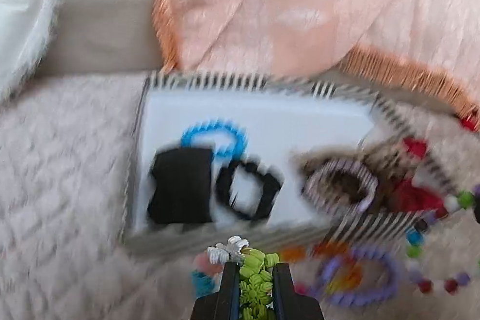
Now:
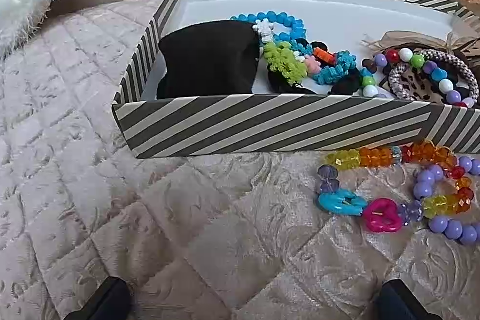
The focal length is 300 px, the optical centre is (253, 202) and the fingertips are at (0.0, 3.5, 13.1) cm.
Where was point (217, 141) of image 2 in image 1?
[190, 249]
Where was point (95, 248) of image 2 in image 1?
out of view
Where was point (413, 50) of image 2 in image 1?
[329, 163]
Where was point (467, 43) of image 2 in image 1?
[373, 150]
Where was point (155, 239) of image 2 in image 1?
[157, 315]
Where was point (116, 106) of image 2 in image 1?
[125, 232]
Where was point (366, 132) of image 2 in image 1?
[288, 241]
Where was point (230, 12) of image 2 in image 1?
[186, 120]
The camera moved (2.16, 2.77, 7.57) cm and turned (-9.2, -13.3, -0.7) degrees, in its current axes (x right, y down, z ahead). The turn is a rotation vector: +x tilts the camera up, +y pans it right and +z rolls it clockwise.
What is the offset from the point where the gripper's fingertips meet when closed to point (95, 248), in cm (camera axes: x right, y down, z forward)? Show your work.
Match in image 1: out of view, so can't triangulate
Depth ≈ 11.7 cm
Right of the camera ≈ -6.9 cm
Down from the camera ≈ 2.0 cm
From the fingertips = (right, down, depth) - fingertips = (-6.9, 2.0, 11.7) - (0.0, 3.5, 13.1) = (-6.9, -1.5, -1.4) cm
Between the fingers? no
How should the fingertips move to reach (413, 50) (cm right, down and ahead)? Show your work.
Match in image 1: (329, 163)
Lens distortion: too large to triangulate
Depth ≈ 16.3 cm
Right of the camera ≈ 10.8 cm
Down from the camera ≈ -10.3 cm
From the fingertips = (right, down, depth) - fingertips = (10.8, -10.3, 16.3) - (0.0, 3.5, 13.1) = (10.8, -13.8, 3.2) cm
Between the fingers? no
